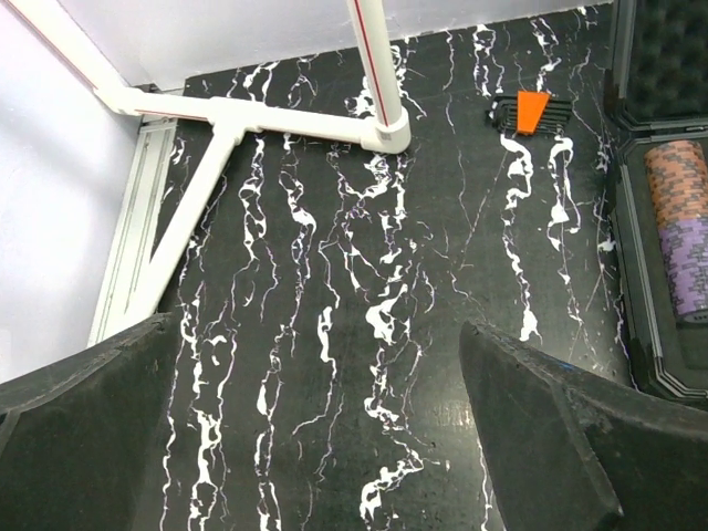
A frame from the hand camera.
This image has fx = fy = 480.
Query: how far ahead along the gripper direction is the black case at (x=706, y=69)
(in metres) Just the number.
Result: 0.279
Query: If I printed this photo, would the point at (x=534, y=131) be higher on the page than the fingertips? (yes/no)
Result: yes
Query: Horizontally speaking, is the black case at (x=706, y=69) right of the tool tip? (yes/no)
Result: yes
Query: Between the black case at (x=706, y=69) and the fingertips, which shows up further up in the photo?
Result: the black case at (x=706, y=69)
